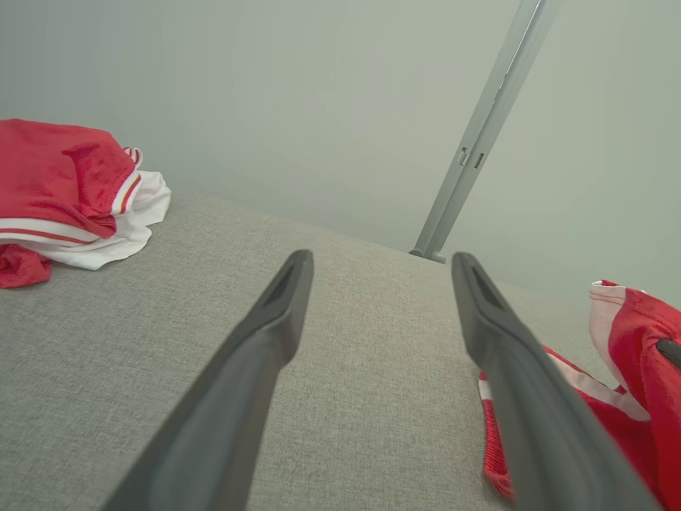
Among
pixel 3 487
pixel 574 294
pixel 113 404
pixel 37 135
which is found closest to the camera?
pixel 3 487

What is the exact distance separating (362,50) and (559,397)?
71.6 cm

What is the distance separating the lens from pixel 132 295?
0.935 feet

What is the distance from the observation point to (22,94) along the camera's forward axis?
0.713 m

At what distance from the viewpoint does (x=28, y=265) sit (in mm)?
262

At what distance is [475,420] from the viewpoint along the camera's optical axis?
0.878ft

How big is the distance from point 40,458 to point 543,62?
86.9 cm

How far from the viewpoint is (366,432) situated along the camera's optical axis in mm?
238

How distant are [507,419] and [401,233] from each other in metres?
0.773

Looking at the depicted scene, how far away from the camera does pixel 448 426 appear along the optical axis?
257 millimetres

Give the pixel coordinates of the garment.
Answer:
(654, 397)

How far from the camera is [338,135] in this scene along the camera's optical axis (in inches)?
28.48

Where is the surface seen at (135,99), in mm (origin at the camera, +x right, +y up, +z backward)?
(-410, 314, -708)

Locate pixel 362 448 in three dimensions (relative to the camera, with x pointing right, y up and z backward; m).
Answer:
(0.014, -0.126, -0.228)

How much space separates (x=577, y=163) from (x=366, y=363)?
736 mm

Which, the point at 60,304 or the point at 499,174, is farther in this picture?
the point at 499,174

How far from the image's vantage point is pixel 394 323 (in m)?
0.340
